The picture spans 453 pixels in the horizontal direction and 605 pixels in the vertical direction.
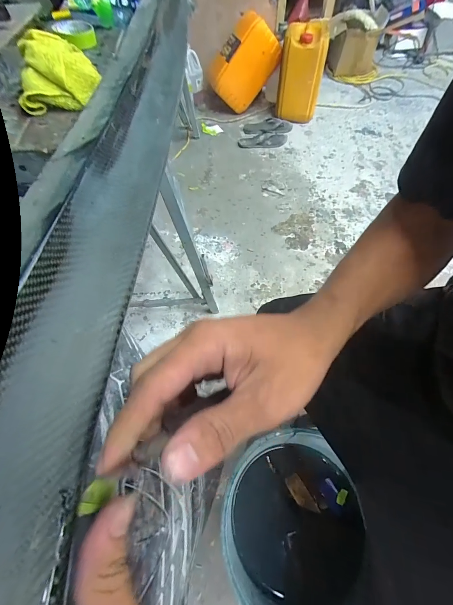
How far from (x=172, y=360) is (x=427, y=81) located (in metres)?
2.798

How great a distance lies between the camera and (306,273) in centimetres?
113.7

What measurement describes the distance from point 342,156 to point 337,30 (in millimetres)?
883

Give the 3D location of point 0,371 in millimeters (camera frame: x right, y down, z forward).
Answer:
(-131, 40, 161)

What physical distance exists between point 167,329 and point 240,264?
41.0cm

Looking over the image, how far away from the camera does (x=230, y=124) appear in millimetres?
1719

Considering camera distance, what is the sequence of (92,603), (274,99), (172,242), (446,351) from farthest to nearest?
1. (274,99)
2. (172,242)
3. (446,351)
4. (92,603)

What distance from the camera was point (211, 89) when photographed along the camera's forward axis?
1.821 metres

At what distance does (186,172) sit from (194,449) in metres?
1.609

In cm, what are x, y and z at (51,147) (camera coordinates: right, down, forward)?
(-25.1, -22.1, 39.6)

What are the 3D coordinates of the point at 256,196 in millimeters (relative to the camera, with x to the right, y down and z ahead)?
(149, -529, 1382)

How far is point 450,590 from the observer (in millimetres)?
306

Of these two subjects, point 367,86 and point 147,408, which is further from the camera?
point 367,86

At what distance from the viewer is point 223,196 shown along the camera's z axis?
140.6cm

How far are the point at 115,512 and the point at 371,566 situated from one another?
0.408 m

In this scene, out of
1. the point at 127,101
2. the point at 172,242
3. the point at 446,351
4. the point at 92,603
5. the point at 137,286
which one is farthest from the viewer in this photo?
the point at 172,242

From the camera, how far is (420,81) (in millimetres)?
1966

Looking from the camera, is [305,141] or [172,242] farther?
[305,141]

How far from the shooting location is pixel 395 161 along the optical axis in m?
1.456

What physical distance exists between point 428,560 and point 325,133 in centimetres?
188.9

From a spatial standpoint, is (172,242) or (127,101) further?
(172,242)

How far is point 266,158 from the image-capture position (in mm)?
1533

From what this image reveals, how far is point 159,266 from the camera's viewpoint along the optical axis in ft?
3.843
